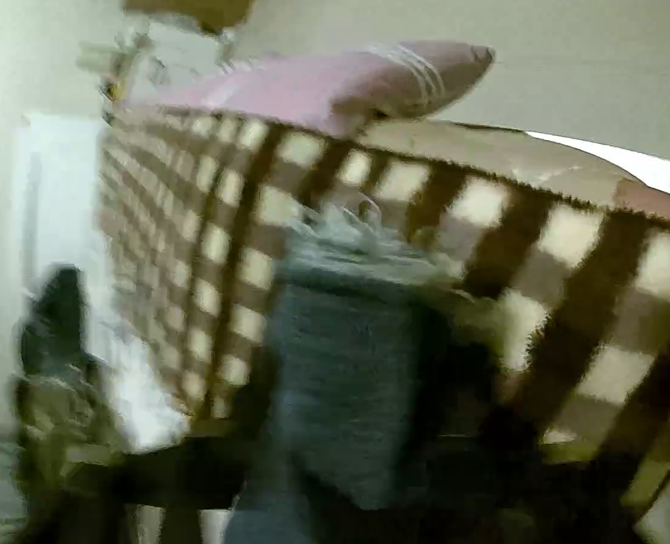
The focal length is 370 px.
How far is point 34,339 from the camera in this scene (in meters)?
1.22

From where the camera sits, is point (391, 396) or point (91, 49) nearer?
point (391, 396)

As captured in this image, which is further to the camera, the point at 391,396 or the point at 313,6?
the point at 313,6

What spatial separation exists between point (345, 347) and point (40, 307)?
184.5cm

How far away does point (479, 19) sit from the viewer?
48.2cm

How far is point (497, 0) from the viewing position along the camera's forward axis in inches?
17.60

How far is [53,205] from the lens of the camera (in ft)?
4.40

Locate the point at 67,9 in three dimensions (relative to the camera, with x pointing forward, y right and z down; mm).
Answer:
(1070, -1264, -1239)

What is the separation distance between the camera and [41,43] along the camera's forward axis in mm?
1066

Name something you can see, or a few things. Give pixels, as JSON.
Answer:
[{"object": "pink pillow", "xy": [347, 82]}, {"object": "brown checked blanket", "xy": [571, 263]}]

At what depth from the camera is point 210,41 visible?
1291mm

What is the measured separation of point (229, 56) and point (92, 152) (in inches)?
29.75

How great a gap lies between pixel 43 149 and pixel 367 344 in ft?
6.10

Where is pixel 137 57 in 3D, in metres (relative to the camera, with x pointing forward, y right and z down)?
(1.134, -0.780, -0.844)

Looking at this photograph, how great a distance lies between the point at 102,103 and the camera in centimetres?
137.7

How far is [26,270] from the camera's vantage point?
4.454ft

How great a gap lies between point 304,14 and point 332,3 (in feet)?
0.46

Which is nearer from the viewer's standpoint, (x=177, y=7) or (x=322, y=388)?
(x=322, y=388)
